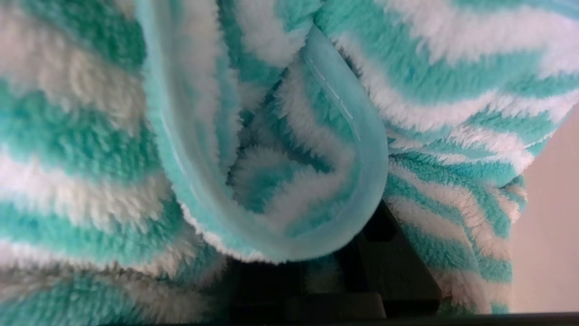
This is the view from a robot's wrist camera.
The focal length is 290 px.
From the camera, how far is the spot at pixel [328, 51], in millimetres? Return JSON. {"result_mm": 80}
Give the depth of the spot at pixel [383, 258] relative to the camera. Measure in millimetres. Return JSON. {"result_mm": 77}
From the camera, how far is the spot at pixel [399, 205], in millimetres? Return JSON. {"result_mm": 98}
